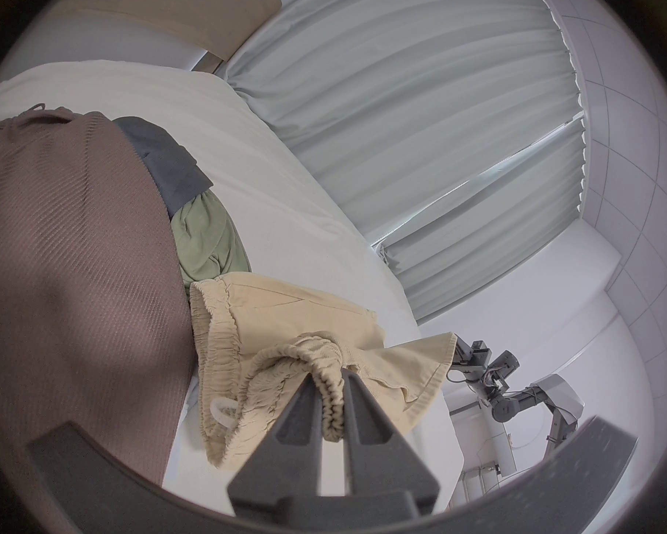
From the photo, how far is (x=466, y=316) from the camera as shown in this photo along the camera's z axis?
187.6cm

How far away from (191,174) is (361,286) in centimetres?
55.1

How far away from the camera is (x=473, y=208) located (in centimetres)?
119.8

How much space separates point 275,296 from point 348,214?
1097mm

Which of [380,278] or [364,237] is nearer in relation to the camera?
[380,278]

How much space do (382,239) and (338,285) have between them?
3.354 feet

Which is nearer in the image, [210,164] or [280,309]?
[280,309]

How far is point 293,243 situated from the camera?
1.257 feet

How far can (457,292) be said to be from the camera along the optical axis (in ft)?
6.02

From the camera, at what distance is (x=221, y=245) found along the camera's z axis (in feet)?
0.59

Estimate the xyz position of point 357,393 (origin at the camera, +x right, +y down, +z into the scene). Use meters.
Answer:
(0.010, 0.051, 0.067)

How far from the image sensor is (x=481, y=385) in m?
0.32

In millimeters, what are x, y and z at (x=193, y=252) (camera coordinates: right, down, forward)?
(-129, -14, 151)

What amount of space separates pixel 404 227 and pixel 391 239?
0.13 meters

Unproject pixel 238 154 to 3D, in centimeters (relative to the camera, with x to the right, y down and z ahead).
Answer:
(-21.7, -26.0, 37.0)

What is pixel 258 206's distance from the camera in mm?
338

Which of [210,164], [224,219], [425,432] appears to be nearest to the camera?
[224,219]

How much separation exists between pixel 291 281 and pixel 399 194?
1.10m

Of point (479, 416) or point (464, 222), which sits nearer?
point (464, 222)

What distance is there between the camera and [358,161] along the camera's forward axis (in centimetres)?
100.9

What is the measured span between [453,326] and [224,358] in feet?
7.88

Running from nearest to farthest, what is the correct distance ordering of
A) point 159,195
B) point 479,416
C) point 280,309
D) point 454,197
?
point 159,195
point 280,309
point 454,197
point 479,416

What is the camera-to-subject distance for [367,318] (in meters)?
0.48
